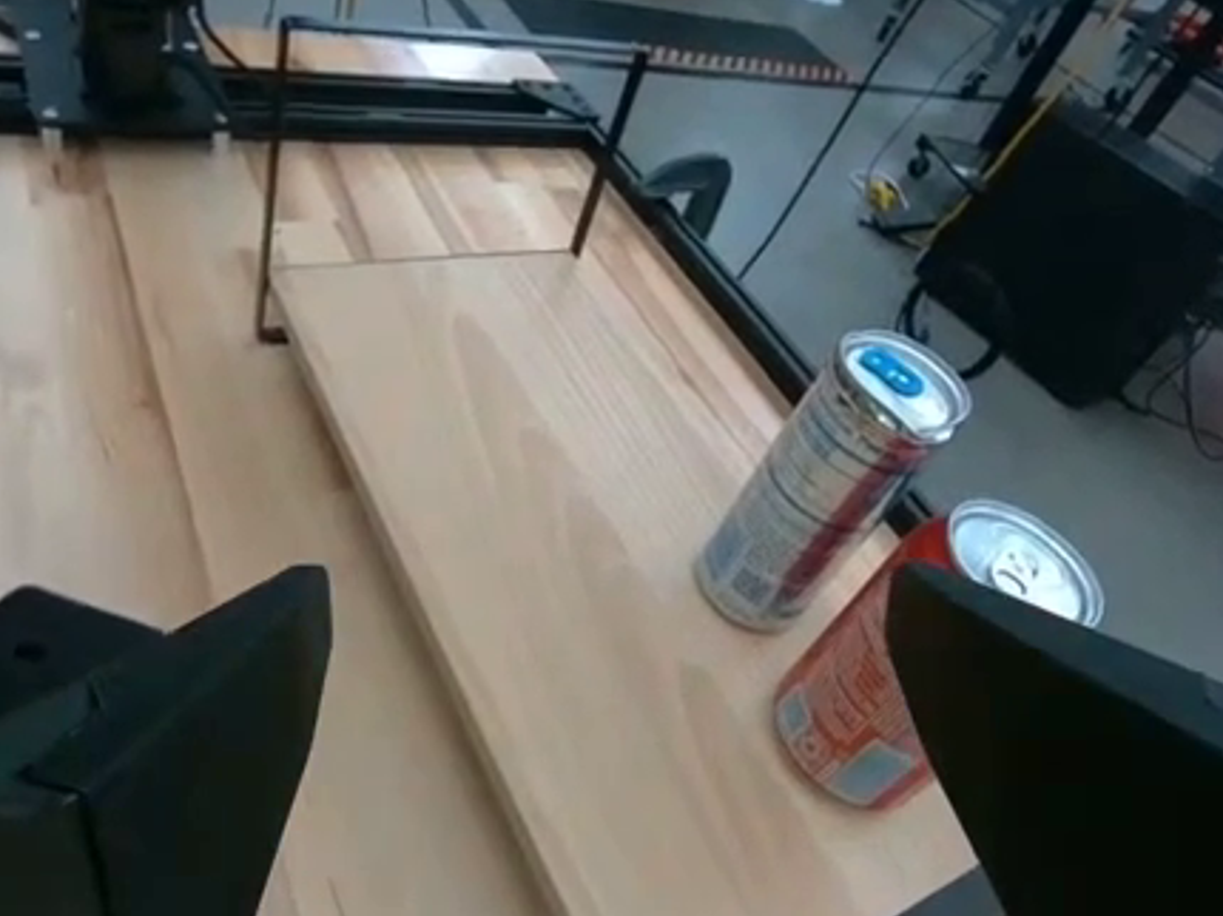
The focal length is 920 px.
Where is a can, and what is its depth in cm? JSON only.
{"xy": [885, 405], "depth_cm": 32.4}
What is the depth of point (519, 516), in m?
0.421
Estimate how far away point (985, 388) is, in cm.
234.7
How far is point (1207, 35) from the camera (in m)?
2.518
